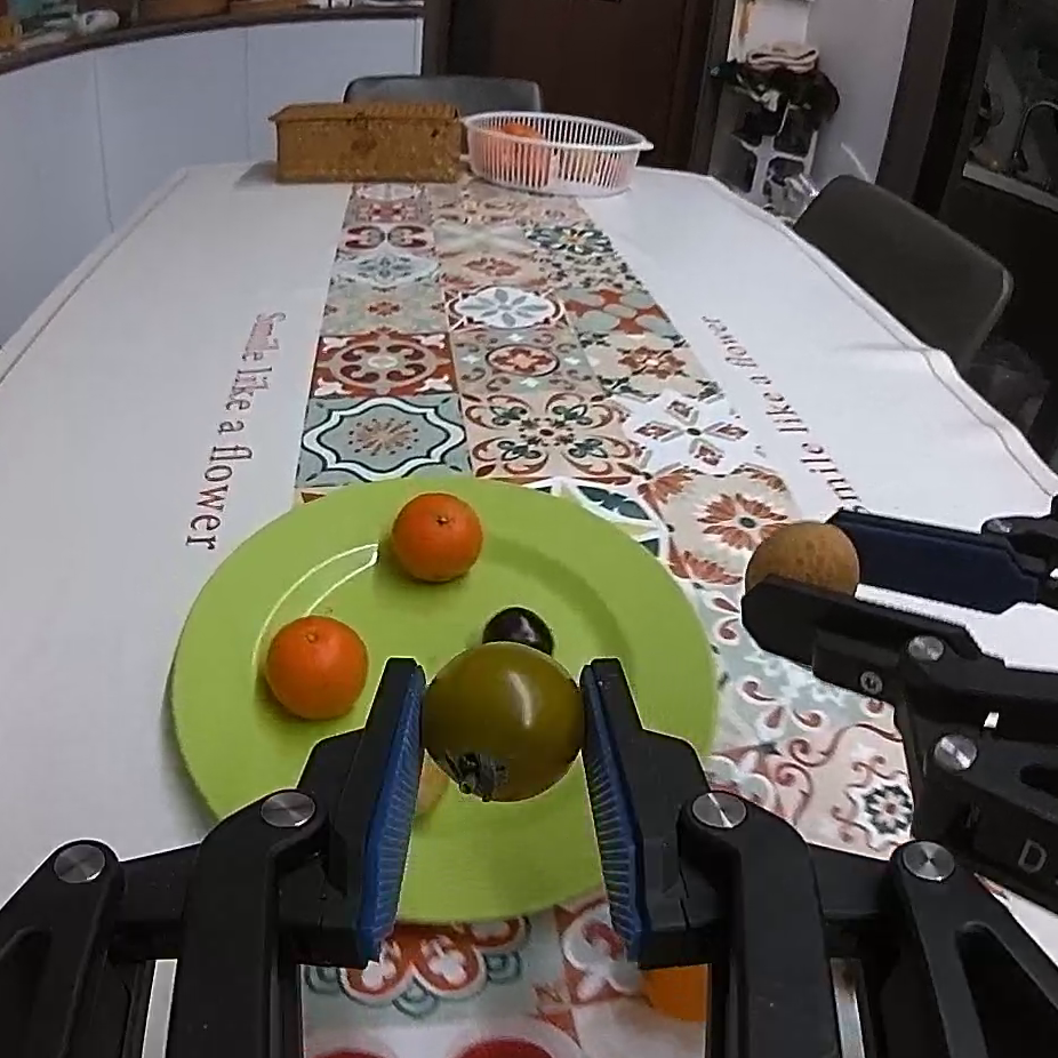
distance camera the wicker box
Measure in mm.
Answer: 839
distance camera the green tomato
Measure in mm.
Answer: 108
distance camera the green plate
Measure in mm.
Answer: 303
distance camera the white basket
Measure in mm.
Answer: 828
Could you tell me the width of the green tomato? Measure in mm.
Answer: 27
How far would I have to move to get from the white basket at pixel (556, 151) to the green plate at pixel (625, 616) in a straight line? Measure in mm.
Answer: 726
